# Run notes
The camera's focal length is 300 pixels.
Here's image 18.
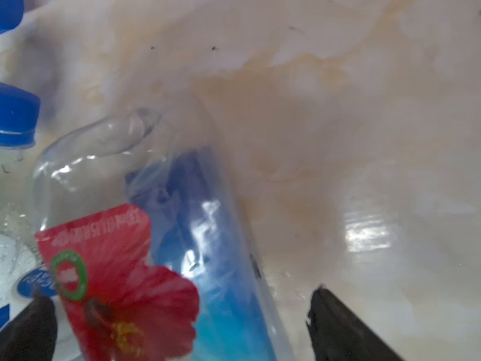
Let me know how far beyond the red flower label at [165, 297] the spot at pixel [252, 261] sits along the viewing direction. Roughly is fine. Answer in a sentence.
The additional distance from the camera to the spot at pixel [252, 261], beyond the red flower label at [165, 297], is 5 centimeters.
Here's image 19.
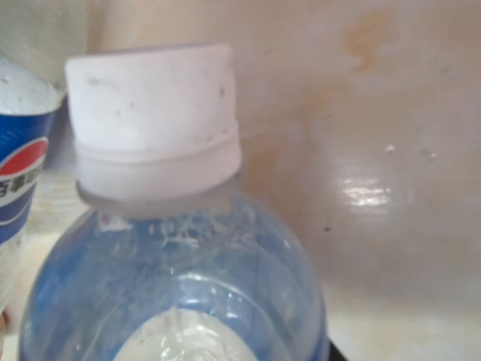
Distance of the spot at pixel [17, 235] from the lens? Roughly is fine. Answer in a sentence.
The estimated depth of the spot at pixel [17, 235] from the camera is 9 centimeters.
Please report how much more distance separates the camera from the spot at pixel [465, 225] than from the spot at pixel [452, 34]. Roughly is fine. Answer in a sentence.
The spot at pixel [465, 225] is farther from the camera than the spot at pixel [452, 34] by 2 centimeters.
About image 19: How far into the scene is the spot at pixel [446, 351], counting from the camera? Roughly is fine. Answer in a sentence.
The z-distance from the camera to the spot at pixel [446, 351] is 13 centimeters.
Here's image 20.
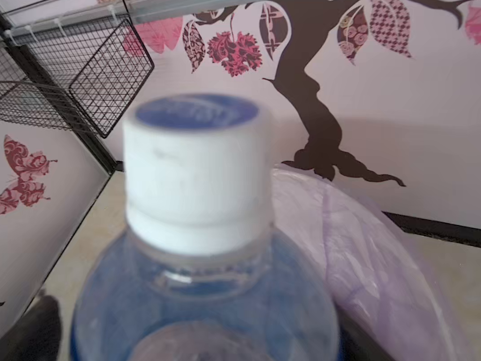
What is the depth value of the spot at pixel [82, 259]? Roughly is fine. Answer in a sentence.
The distance between the lens and the spot at pixel [82, 259] is 67 centimeters.
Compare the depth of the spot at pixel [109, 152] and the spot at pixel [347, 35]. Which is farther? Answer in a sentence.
Measured from the camera, the farther of the spot at pixel [109, 152] and the spot at pixel [347, 35] is the spot at pixel [109, 152].
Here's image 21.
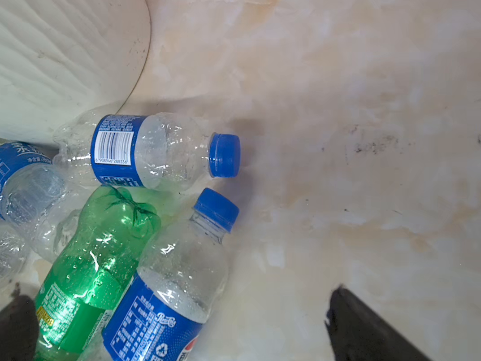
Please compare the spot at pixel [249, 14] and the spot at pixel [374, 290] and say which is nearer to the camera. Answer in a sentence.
The nearer to the camera, of the spot at pixel [249, 14] and the spot at pixel [374, 290], is the spot at pixel [374, 290].
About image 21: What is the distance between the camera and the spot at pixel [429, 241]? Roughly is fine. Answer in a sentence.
The camera is separated from the spot at pixel [429, 241] by 21 centimeters.
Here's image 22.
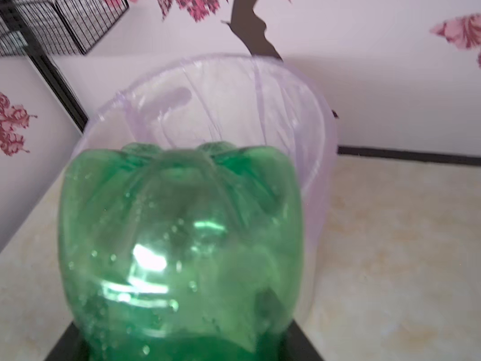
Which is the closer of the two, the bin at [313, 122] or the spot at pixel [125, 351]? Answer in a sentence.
When the bin at [313, 122] and the spot at pixel [125, 351] are compared by distance to the camera, the closer is the spot at pixel [125, 351].
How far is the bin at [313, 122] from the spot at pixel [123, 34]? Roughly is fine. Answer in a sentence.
The distance from the bin at [313, 122] to the spot at pixel [123, 34] is 51 centimeters.
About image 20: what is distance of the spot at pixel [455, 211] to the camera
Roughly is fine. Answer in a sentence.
The z-distance from the camera to the spot at pixel [455, 211] is 56 centimeters.
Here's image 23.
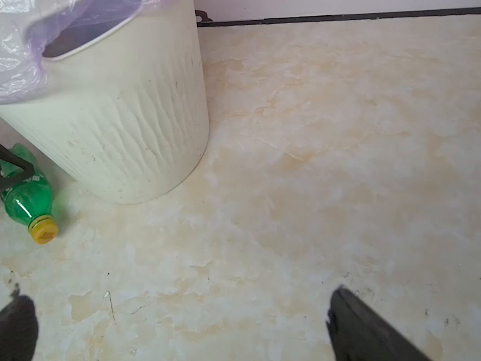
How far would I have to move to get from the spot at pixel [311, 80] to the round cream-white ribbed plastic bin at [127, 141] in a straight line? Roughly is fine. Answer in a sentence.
The estimated distance from the round cream-white ribbed plastic bin at [127, 141] to the spot at pixel [311, 80] is 31 centimeters.
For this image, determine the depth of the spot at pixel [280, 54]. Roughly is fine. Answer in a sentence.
The z-distance from the camera to the spot at pixel [280, 54] is 51 centimeters.
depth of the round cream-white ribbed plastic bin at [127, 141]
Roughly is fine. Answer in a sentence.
The picture puts the round cream-white ribbed plastic bin at [127, 141] at a depth of 27 centimeters.
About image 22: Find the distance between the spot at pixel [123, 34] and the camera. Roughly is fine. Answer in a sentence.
The range from the camera to the spot at pixel [123, 34] is 59 centimeters.
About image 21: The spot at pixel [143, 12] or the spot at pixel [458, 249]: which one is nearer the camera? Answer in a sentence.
Comparing the spot at pixel [143, 12] and the spot at pixel [458, 249], the smaller distance from the camera belongs to the spot at pixel [458, 249].
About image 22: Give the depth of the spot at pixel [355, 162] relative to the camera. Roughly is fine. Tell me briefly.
The spot at pixel [355, 162] sits 61 centimeters from the camera.
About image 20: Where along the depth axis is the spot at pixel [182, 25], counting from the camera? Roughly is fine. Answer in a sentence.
From the lens, the spot at pixel [182, 25] is about 42 centimeters away.
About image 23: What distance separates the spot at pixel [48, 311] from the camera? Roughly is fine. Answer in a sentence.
In camera coordinates, the spot at pixel [48, 311] has a depth of 34 centimeters.
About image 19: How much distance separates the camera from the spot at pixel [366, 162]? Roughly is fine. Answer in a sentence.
The spot at pixel [366, 162] is at a depth of 10 centimeters.
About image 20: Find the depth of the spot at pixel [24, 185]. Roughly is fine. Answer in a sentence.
The spot at pixel [24, 185] appears at a camera distance of 63 centimeters.
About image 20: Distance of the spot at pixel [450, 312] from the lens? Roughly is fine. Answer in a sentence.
Looking through the camera, the spot at pixel [450, 312] is about 23 centimeters away.
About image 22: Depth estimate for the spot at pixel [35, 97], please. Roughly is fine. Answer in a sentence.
The spot at pixel [35, 97] appears at a camera distance of 71 centimeters.
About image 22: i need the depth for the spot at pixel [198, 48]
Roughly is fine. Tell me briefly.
The spot at pixel [198, 48] sits 58 centimeters from the camera.
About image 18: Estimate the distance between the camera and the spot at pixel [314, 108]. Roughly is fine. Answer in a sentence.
The depth at the spot at pixel [314, 108] is 11 centimeters.
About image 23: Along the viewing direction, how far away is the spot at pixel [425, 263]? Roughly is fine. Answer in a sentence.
Looking through the camera, the spot at pixel [425, 263] is about 35 centimeters away.
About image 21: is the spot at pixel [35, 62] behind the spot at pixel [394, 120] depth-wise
no
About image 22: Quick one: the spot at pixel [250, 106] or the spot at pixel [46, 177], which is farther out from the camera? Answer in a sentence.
Of the spot at pixel [46, 177] and the spot at pixel [250, 106], the more remote from the camera is the spot at pixel [46, 177].
